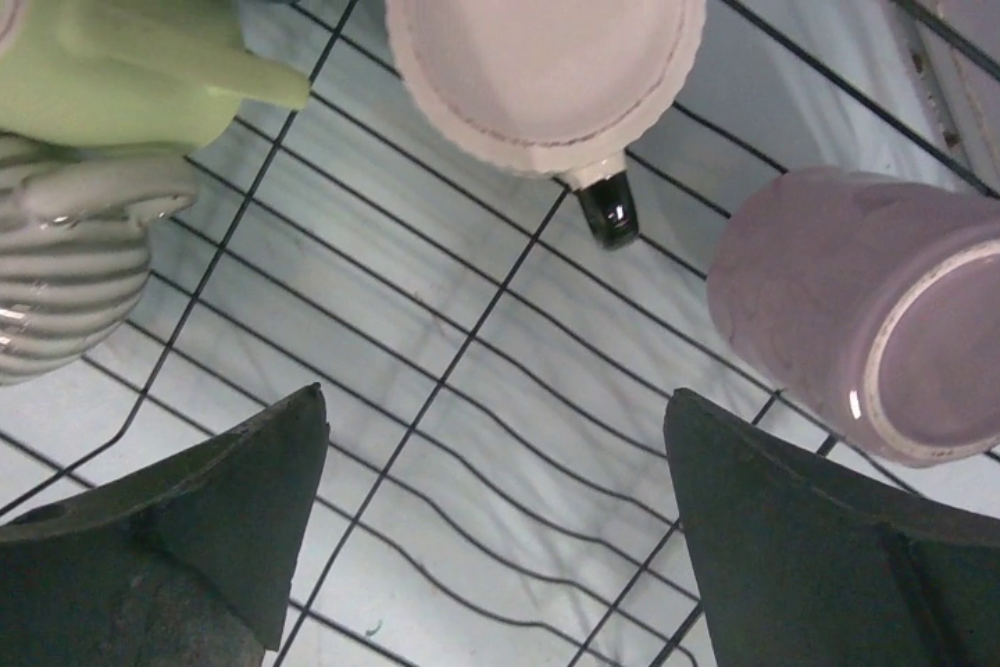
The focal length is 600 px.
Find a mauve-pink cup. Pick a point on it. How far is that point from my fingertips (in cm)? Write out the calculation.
Where the fingertips would meet: at (494, 402), depth ~ 14.9 cm
Mauve-pink cup: at (899, 288), depth ~ 16.4 cm
Forward = object depth - fingertip depth = 16.4 - 14.9 = 1.5 cm
Right of the fingertips ~ 11.1 cm
Down from the fingertips ~ -2.9 cm
Total distance = sqrt(forward**2 + right**2 + down**2) = sqrt(1.5**2 + 11.1**2 + (-2.9)**2) = 11.6 cm
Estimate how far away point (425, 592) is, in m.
0.32
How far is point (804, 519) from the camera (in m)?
0.08
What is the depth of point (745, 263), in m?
0.23
